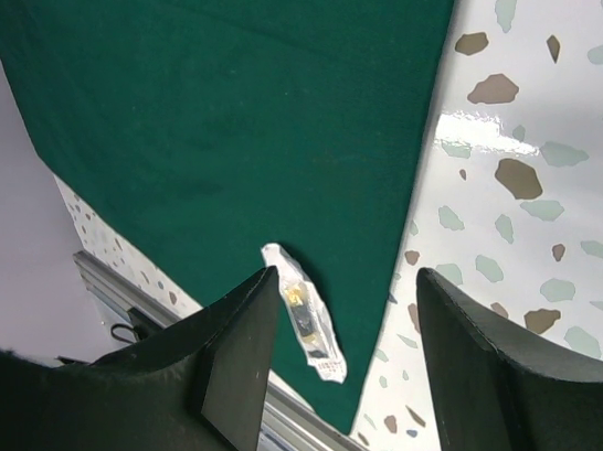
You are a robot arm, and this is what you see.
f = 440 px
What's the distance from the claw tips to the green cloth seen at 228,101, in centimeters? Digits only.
18.4
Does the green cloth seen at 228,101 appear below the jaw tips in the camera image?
no
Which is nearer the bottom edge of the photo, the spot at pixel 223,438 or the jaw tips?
the spot at pixel 223,438
